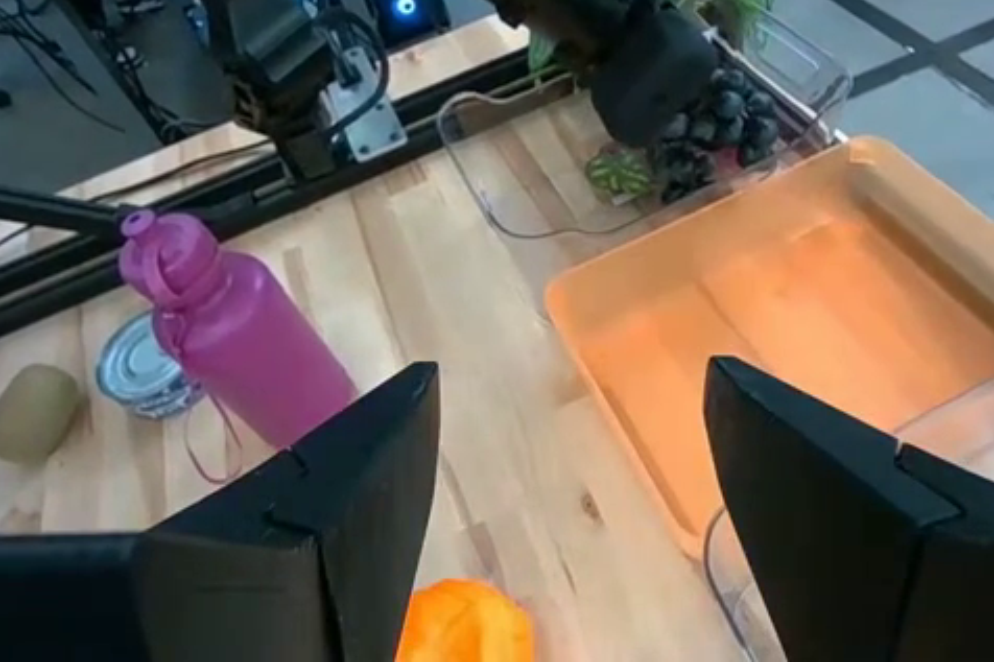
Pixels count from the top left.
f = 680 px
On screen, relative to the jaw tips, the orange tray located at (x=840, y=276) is higher.
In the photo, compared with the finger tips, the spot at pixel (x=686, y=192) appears higher.
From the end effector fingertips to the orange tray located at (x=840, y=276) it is 0.41 meters.
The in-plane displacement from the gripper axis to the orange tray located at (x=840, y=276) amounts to 0.21 meters to the right and 0.10 meters down.
